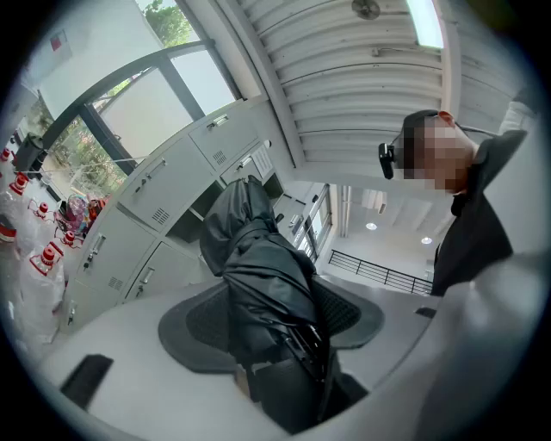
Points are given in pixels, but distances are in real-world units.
dist the spot at pixel (229,159) to the spot at pixel (291,108)? Round it.
=> I'd say 145 centimetres.
Work out how far the spot at pixel (160,193) is from the spot at pixel (166,201). Round it.
=> I'd say 5 centimetres.
Tell me the distance between the camera and the spot at pixel (202,150). Round it.
=> The depth is 60 centimetres.
please estimate depth for the spot at pixel (295,304)
Round it.
=> Roughly 8 centimetres.
At what distance from the camera does the spot at pixel (166,201) appear? Round it.
=> Estimated at 52 centimetres.
In terms of depth, which comes first from the camera: the spot at pixel (291,108) or the spot at pixel (229,159)?
=> It's the spot at pixel (229,159).
Please determine whether the spot at pixel (160,193) is closer to the camera than the spot at pixel (222,180).
=> yes
